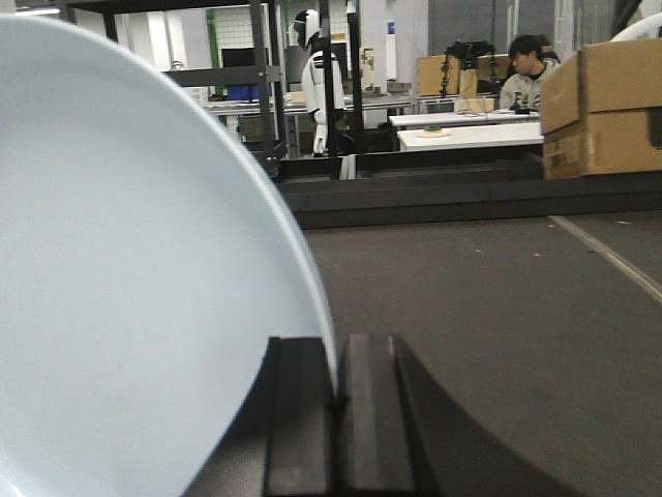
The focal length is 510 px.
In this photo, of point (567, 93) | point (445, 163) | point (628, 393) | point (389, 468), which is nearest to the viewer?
point (389, 468)

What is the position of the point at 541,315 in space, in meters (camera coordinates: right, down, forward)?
(0.292, 0.116, 0.712)

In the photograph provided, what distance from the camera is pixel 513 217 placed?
1096 mm

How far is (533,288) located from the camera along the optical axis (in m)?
0.791

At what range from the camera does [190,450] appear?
145 mm

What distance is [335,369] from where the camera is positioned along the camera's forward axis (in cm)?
9.9

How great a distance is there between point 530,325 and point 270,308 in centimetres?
63.1

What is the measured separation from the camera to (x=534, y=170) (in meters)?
1.355

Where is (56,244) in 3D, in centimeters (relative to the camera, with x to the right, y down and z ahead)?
(-8.0, 0.4, 15.1)

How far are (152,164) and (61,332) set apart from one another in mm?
58

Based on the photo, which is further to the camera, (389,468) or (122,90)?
(122,90)

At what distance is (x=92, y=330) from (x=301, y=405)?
0.304 ft

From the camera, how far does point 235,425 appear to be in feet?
0.267

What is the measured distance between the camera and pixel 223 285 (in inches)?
5.56

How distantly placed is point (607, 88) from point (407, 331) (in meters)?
0.678

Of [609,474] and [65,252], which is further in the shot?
[609,474]

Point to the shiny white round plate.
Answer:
(136, 291)

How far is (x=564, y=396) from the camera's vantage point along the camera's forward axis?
1.805ft
